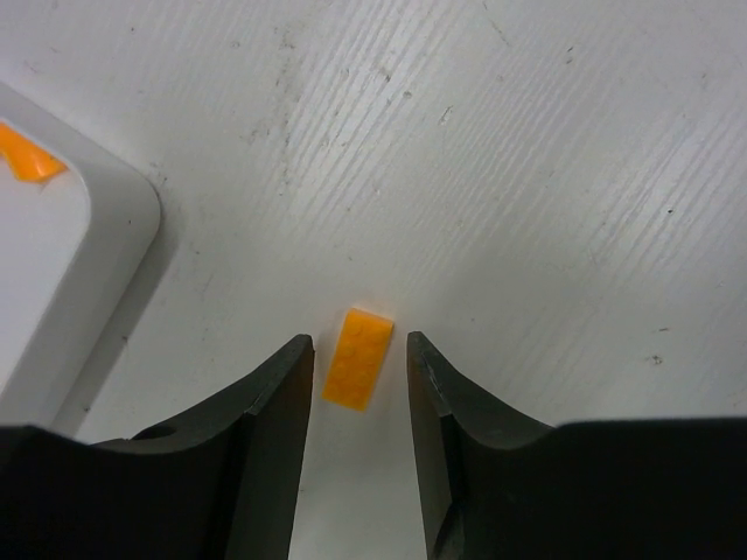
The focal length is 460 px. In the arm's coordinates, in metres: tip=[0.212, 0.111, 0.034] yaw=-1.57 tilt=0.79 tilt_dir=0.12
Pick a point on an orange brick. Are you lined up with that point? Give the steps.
Orange brick: at (367, 333)
Going straight down, the gripper lands at: (362, 338)
Offset right in the picture ~ 0.001 m
Offset up in the picture ~ 0.002 m
Picture right, in the arm's axes = (cos(yaw), sin(yaw)) = (cos(-1.57), sin(-1.57)) = (0.001, -1.000)
Picture up, in the arm's axes = (-sin(yaw), cos(yaw)) = (1.000, 0.001)
Move = offset right * picture right + offset up * picture up = 0.001 * (0.001, -1.000) + 0.002 * (1.000, 0.001) = (0.002, -0.001) m
Goal = tip + move = (0.212, 0.111) + (0.002, -0.001) = (0.214, 0.110) m
Length of the move = sqrt(0.002**2 + (-0.001)**2) = 0.002 m
Lined up (within 0.02 m)? 0.002 < 0.02, so yes
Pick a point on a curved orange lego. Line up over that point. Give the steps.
Curved orange lego: at (29, 162)
Going straight down, the gripper lands at: (362, 338)
Offset right in the picture ~ -0.114 m
Offset up in the picture ~ 0.061 m
Picture right, in the arm's axes = (cos(yaw), sin(yaw)) = (cos(-1.57), sin(-1.57)) = (0.001, -1.000)
Picture up, in the arm's axes = (-sin(yaw), cos(yaw)) = (1.000, 0.001)
Move = offset right * picture right + offset up * picture up = -0.114 * (0.001, -1.000) + 0.061 * (1.000, 0.001) = (0.061, 0.114) m
Goal = tip + move = (0.212, 0.111) + (0.061, 0.114) = (0.273, 0.225) m
Length of the move = sqrt(0.061**2 + 0.114**2) = 0.129 m
Lined up to begin with (within 0.02 m)? 0.129 >= 0.02, so no
